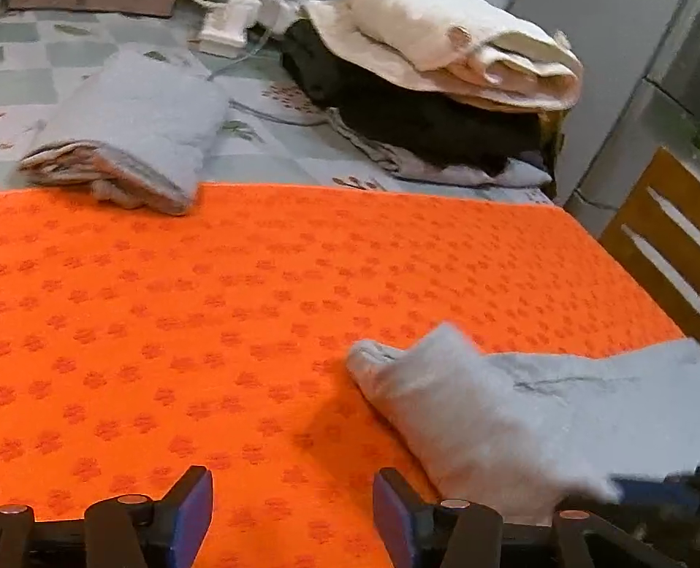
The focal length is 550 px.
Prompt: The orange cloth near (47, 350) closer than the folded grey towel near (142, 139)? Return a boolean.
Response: True

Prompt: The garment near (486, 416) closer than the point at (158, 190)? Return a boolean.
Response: True

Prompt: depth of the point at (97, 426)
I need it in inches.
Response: 8.4

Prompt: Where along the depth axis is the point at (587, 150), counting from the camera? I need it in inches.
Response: 52.6

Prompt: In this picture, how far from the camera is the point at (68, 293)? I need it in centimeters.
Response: 26.5

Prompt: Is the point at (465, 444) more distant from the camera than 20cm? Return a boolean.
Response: True

